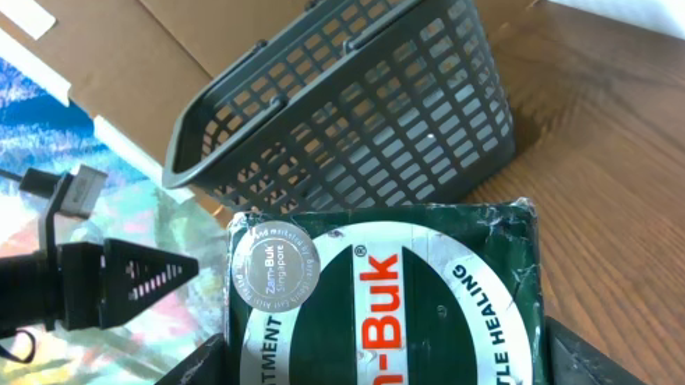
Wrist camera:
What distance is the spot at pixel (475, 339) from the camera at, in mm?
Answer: Roughly 82 mm from the viewpoint.
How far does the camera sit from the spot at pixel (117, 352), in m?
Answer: 1.092 m, roughly.
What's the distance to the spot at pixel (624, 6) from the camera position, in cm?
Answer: I'd estimate 63.6 cm.
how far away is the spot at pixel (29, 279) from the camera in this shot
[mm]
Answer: I'd estimate 355 mm.
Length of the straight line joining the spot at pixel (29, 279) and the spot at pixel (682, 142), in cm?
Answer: roughly 62.6 cm
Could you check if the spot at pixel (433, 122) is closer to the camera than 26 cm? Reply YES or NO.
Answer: NO.
